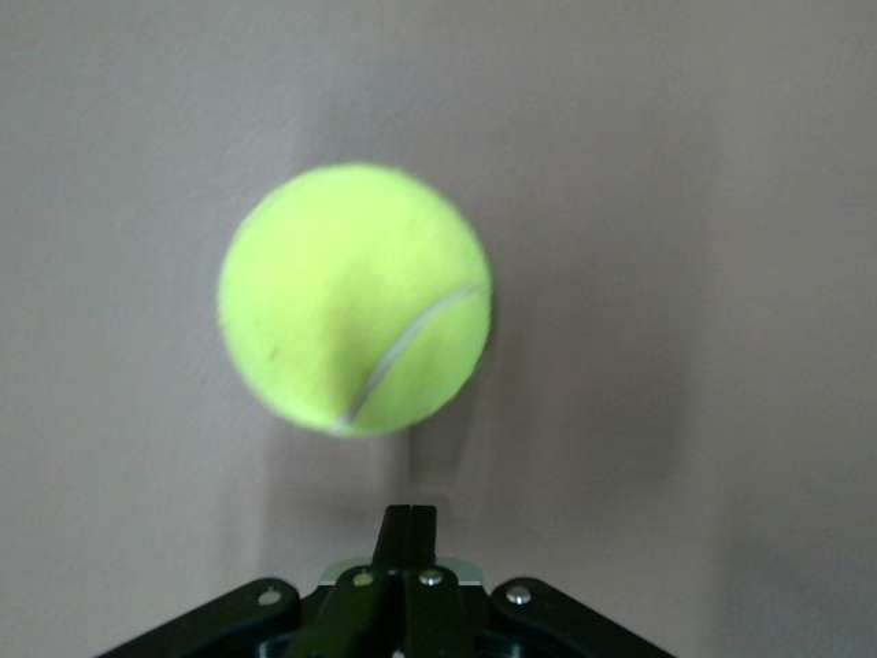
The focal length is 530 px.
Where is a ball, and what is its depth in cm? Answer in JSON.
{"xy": [354, 295], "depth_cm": 12.3}
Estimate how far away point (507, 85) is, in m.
0.16
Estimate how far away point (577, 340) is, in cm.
17.0
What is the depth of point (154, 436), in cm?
16.3
